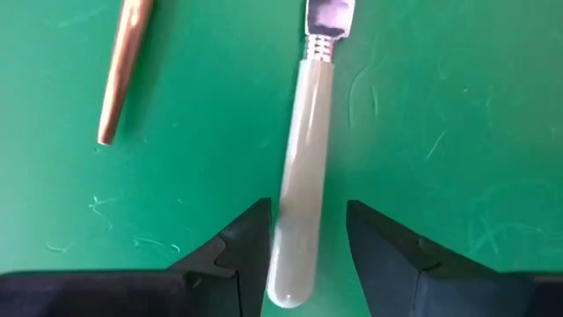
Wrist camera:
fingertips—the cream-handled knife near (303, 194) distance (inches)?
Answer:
0.3 in.
